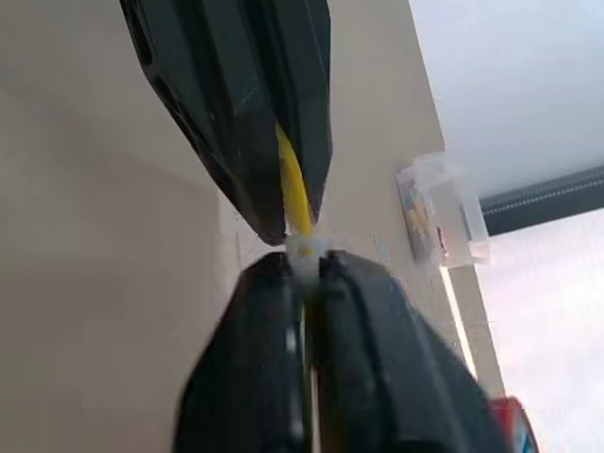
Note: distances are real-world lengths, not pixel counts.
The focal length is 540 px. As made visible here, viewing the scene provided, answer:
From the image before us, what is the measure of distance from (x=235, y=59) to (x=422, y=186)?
39.7 centimetres

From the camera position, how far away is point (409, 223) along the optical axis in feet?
1.469

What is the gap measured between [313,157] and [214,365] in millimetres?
46

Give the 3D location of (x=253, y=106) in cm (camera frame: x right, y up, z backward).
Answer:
(-0.8, 2.0, -9.0)

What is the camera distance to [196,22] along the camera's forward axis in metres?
0.085

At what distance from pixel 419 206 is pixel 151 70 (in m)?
0.383

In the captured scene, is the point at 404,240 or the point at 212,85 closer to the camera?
the point at 212,85

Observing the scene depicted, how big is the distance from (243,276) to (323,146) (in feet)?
0.106

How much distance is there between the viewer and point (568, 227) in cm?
84.1

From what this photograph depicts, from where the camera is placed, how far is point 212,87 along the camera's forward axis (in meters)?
0.089

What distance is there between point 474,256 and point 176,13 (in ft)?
1.438

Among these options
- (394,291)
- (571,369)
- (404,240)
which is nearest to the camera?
(394,291)

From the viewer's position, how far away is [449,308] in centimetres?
49.4

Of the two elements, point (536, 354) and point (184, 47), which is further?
point (536, 354)

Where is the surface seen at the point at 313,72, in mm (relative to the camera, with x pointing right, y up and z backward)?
(2, 27, -95)

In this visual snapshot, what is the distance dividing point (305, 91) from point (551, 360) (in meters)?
0.808

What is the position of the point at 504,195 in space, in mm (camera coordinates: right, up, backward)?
(317, 50, -884)

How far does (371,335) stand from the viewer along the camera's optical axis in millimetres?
69

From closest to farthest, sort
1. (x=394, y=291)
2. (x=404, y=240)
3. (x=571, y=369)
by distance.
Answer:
1. (x=394, y=291)
2. (x=404, y=240)
3. (x=571, y=369)

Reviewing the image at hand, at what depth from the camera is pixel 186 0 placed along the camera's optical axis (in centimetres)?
8.4

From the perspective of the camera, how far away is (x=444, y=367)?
0.226 feet

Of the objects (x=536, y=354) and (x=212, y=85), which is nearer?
(x=212, y=85)

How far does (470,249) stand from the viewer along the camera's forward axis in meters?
0.486
